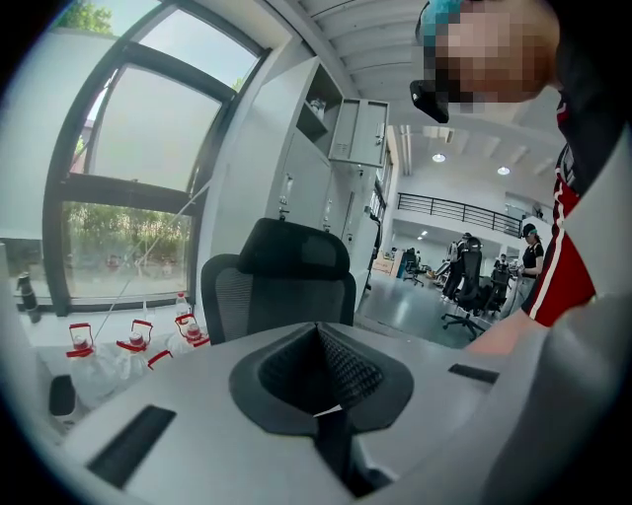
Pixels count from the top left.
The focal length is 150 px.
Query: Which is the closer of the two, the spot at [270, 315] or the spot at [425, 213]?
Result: The spot at [270, 315]
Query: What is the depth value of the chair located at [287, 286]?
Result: 18.4 inches
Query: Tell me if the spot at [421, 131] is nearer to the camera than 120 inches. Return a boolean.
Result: False
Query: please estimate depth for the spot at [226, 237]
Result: 23.6 inches
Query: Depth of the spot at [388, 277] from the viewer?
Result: 167.3 inches
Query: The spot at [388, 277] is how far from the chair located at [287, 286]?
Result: 176.3 inches
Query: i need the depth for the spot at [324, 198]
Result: 27.7 inches
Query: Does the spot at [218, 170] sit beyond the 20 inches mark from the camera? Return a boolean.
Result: True
